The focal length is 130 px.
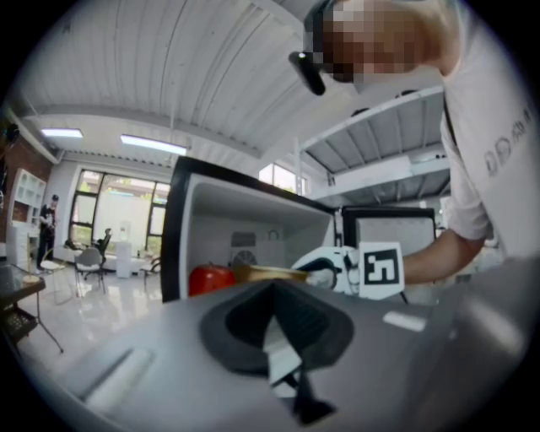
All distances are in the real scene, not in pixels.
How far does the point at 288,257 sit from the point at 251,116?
2039 millimetres

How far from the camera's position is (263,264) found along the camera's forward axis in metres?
0.423

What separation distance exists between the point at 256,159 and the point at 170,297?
2635mm

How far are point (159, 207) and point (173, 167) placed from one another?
111.3cm

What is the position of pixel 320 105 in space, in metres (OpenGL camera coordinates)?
(0.673, 1.508, -1.351)

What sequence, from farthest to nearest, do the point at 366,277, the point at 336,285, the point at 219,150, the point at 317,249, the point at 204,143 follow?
the point at 219,150
the point at 204,143
the point at 317,249
the point at 336,285
the point at 366,277

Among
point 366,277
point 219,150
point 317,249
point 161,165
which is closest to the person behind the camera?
point 366,277

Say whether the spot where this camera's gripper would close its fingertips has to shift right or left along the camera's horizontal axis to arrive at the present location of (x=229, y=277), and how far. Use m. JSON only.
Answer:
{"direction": "left", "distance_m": 0.076}

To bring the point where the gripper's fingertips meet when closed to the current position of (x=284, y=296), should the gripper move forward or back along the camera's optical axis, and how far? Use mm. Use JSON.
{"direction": "back", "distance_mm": 24}

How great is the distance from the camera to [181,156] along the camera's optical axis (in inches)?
5.16

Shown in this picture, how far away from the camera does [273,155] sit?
2186 mm

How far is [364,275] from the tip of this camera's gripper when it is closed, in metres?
0.135

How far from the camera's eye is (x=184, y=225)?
0.423 ft

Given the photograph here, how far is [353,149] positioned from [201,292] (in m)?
1.225

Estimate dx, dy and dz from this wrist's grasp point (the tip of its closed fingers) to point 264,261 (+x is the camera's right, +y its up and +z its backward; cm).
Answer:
(-3.0, -10.3, -31.6)

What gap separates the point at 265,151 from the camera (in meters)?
2.320

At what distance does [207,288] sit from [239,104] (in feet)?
6.818

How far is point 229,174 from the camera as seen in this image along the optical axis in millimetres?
171

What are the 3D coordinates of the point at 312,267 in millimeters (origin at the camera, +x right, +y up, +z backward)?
(84, -105, -240)

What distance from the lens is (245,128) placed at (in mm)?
1847

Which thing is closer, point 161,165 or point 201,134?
point 201,134

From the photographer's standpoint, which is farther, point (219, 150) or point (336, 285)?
point (219, 150)

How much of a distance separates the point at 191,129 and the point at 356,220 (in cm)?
241.7

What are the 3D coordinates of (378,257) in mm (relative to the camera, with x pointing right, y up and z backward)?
(152, -59, -144)

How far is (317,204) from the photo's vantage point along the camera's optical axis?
12.35 inches

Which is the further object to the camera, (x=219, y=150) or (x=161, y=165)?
(x=161, y=165)

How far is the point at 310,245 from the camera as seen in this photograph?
1.314 ft
